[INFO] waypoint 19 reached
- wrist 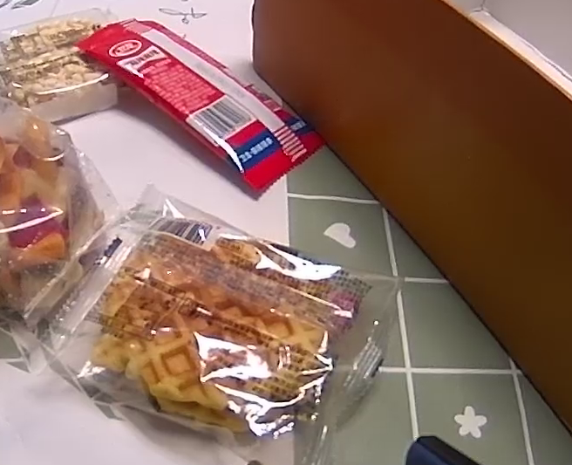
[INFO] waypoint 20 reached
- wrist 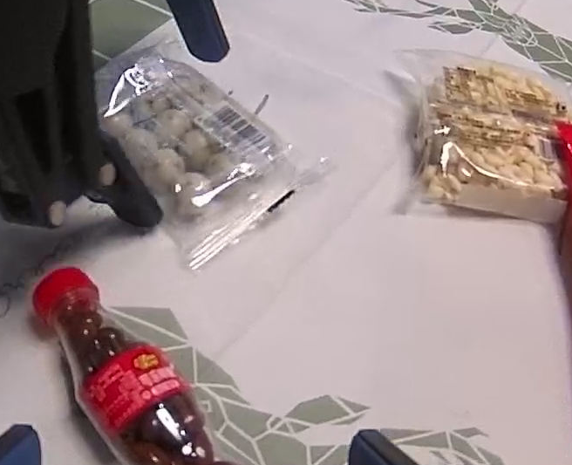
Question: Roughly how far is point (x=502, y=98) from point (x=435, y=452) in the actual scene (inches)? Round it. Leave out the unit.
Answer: 6

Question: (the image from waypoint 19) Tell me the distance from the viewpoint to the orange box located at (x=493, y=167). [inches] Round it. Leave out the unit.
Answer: 10

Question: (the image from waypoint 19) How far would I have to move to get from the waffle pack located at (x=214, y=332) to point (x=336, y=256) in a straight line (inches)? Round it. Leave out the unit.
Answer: 3

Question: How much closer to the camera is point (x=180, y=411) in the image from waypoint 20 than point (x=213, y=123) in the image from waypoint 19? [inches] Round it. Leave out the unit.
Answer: 6

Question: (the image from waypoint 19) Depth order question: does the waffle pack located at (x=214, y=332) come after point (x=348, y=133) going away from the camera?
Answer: No.

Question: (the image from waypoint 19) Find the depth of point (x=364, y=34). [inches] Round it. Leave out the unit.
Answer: 11

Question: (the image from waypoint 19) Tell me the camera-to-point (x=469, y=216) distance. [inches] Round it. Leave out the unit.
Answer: 10

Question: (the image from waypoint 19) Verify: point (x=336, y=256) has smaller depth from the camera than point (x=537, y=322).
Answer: No.

